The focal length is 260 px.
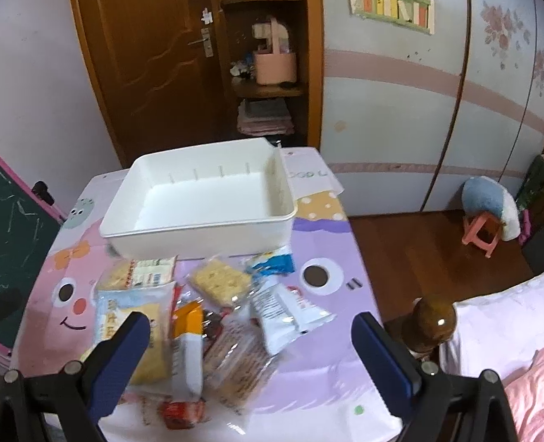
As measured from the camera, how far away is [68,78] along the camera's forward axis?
915mm

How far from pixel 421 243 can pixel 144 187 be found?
141.3 centimetres

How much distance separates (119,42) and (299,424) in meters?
1.841

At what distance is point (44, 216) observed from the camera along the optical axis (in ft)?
1.945

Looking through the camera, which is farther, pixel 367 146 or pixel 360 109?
pixel 367 146

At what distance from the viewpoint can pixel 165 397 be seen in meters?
0.231

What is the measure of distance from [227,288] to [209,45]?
145.6 centimetres

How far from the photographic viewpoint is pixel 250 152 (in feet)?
1.748

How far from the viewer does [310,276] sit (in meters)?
0.376

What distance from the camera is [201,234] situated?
13.84 inches

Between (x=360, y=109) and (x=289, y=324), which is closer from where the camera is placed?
(x=289, y=324)

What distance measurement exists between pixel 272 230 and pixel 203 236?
10.0 cm

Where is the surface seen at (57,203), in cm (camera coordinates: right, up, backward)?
(-108.0, 11.9, -94.3)

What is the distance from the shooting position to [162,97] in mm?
1382

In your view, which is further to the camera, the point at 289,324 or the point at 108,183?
the point at 108,183

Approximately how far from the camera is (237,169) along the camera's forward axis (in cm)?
55.6

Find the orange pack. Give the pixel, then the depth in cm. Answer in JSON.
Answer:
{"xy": [190, 342], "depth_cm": 25.4}

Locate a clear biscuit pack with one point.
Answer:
(237, 362)

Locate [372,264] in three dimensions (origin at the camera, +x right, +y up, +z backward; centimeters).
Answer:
(51.6, -21.3, -121.1)
